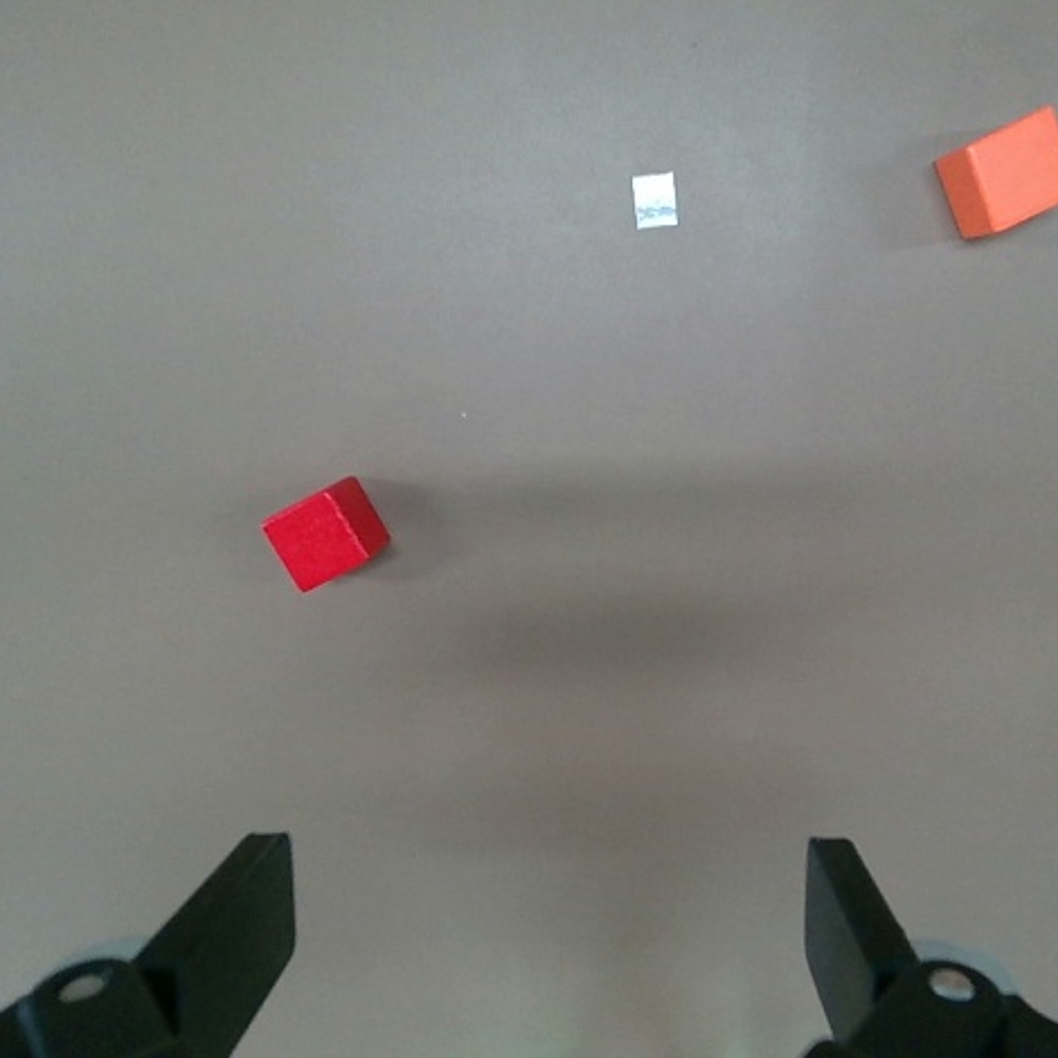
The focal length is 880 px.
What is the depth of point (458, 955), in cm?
64.5
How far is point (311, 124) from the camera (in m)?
0.51
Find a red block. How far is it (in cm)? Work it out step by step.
Position in the image: (323, 534)
Opposite edges: (282, 559), (372, 508)
Size in the image = √((372 − 282)² + (559 − 508)²) = 103 px
Actual size ≈ 6.2 cm
Distance = focal length × actual size ÷ size in the image = 880 × 6.2 ÷ 103 = 53.0 cm
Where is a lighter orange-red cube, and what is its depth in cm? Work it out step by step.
Position in the image: (1014, 174)
Opposite edges: (988, 134), (1030, 216)
Size in the image = √((1030 − 988)² + (216 − 134)²) = 92 px
Actual size ≈ 4.9 cm
Distance = focal length × actual size ÷ size in the image = 880 × 4.9 ÷ 92 = 46.9 cm
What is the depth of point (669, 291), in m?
0.53
